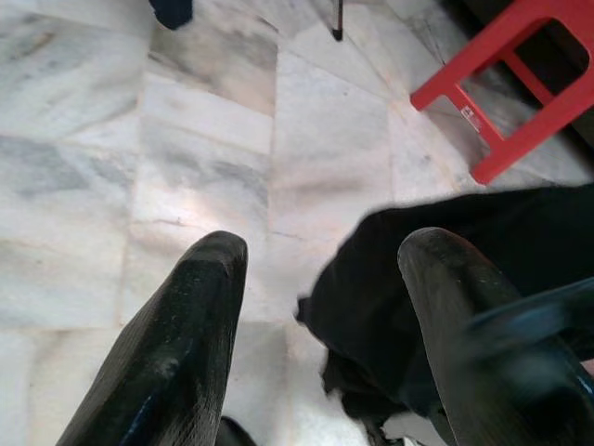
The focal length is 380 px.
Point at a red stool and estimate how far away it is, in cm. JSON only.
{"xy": [524, 18], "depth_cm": 85.6}
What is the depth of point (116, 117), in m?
0.797
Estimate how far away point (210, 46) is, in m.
0.936
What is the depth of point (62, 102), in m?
0.773
